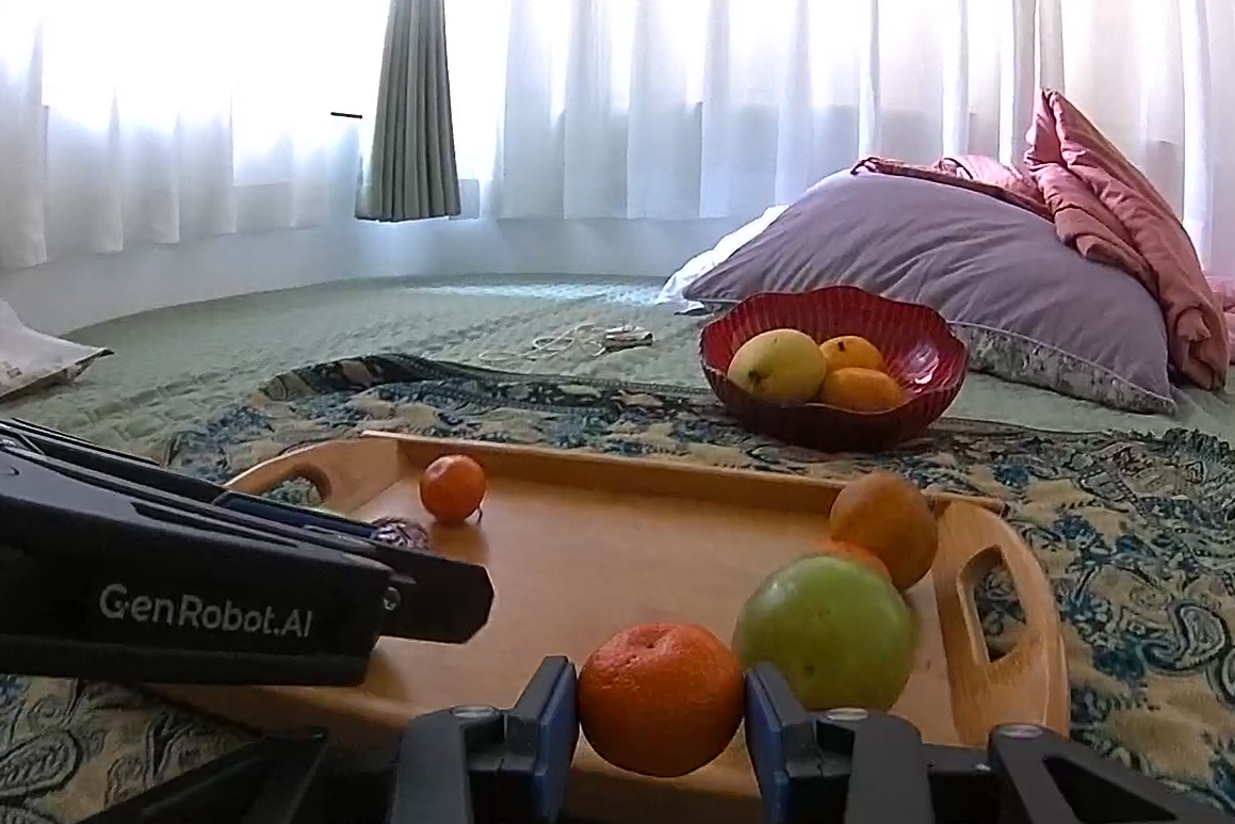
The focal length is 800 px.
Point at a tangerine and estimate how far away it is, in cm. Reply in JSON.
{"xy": [881, 513], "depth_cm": 31.8}
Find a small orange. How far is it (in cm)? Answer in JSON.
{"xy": [662, 691], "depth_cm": 13.2}
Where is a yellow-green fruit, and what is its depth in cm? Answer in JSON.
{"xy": [780, 364], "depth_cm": 58.3}
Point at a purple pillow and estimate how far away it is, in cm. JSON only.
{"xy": [1041, 316], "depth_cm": 84.5}
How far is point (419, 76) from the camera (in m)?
1.60
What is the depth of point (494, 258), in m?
1.90
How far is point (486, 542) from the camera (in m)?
0.38
